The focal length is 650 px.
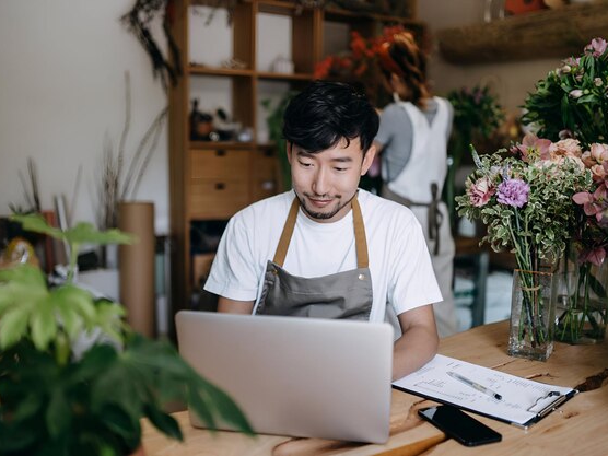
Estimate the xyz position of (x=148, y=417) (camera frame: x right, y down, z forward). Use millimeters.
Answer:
(-179, 218, 742)

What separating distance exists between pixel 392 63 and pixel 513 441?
2.27 metres

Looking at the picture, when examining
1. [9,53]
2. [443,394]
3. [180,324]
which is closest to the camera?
[180,324]

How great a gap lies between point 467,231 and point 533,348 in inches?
94.6

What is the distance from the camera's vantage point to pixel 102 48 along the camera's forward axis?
3855 mm

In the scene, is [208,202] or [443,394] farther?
[208,202]

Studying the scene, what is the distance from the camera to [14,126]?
3.69 meters

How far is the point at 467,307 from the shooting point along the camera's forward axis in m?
3.84

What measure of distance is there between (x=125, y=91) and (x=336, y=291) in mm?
2675

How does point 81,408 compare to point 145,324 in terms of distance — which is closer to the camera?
point 81,408

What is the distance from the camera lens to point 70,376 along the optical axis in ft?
2.28

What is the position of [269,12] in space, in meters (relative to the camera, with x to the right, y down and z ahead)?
(-0.23, -1.42, 4.28)

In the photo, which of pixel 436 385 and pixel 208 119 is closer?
pixel 436 385

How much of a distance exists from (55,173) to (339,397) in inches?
126

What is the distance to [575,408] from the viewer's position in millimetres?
1347

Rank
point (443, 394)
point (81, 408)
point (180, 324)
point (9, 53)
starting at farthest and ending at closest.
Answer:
point (9, 53)
point (443, 394)
point (180, 324)
point (81, 408)

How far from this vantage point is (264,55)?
434 cm

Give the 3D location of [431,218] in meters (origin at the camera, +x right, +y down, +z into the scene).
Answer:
(0.65, -0.05, 3.32)

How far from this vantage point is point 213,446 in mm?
1160

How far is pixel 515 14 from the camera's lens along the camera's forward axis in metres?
3.70

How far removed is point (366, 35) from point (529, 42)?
48.5 inches

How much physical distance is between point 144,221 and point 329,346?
279 cm

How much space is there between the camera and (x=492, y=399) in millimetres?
1363
